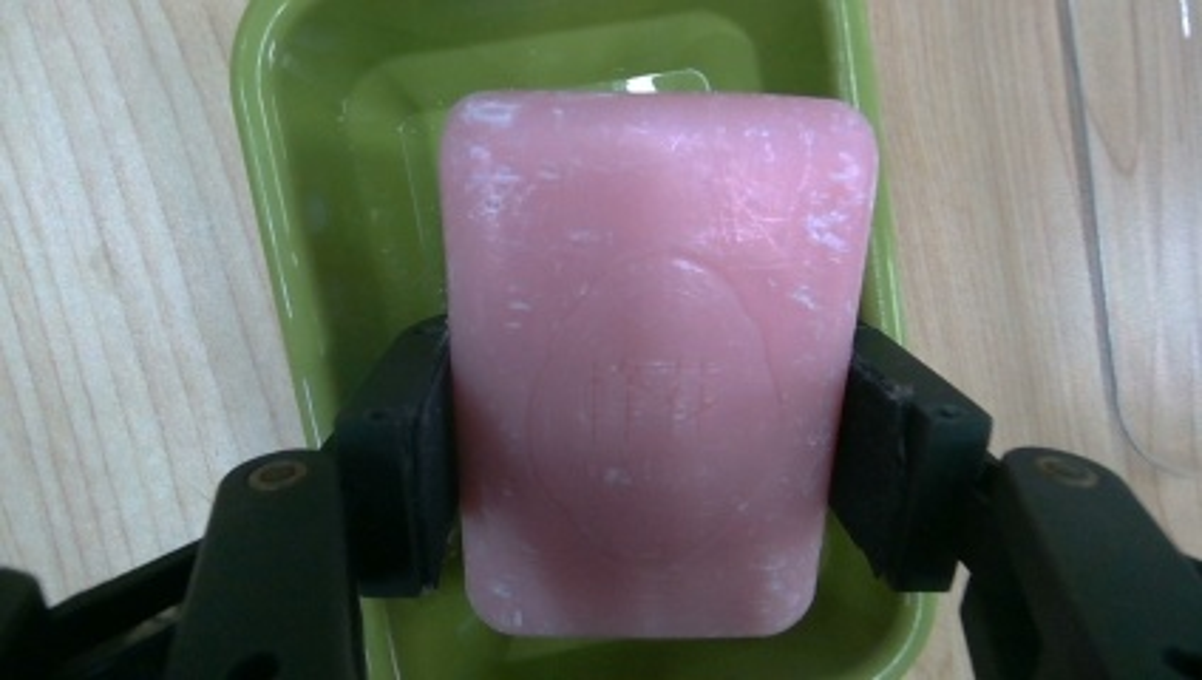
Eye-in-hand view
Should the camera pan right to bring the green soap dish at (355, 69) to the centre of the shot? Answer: No.
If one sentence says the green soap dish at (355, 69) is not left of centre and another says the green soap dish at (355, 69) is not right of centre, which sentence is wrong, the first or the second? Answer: The first.
